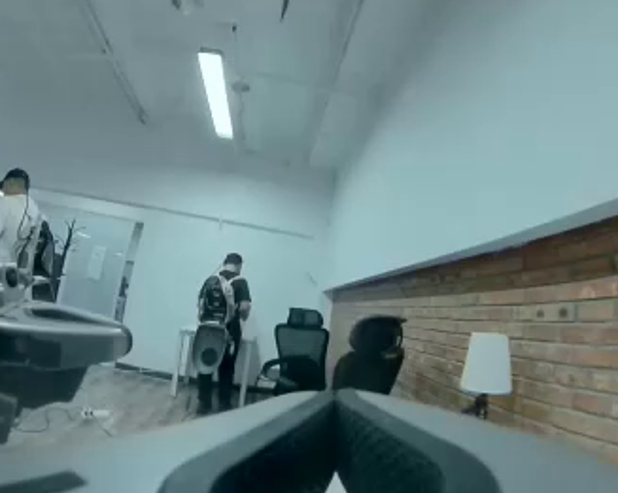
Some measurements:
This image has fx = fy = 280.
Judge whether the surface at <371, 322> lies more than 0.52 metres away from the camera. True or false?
true
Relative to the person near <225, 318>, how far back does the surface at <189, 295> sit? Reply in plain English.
The surface at <189, 295> is more remote from the camera than the person near <225, 318> by 0.63 metres.
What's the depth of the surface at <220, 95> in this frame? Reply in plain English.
The distance from the camera to the surface at <220, 95> is 2.58 metres.
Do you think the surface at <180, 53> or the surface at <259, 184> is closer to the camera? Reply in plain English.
Between the surface at <180, 53> and the surface at <259, 184>, the one that comes first in depth is the surface at <180, 53>.
